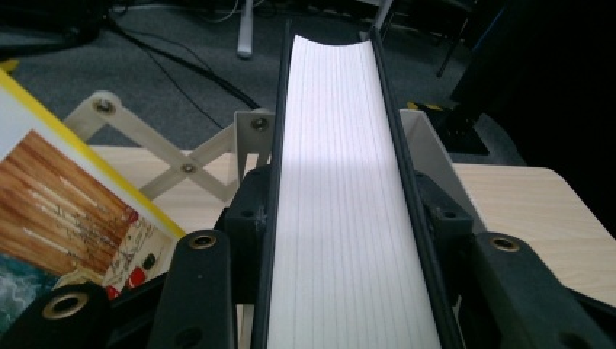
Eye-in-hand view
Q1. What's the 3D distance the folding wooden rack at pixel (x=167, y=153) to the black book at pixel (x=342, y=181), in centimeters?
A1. 13.1 cm

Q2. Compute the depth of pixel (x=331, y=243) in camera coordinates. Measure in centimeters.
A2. 7.6 cm

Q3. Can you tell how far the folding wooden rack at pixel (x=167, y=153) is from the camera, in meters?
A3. 0.181 m

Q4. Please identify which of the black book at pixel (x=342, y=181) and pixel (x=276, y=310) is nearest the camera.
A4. pixel (x=276, y=310)

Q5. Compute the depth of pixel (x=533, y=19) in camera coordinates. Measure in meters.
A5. 1.141 m

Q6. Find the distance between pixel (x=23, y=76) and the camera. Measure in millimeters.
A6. 1116 mm

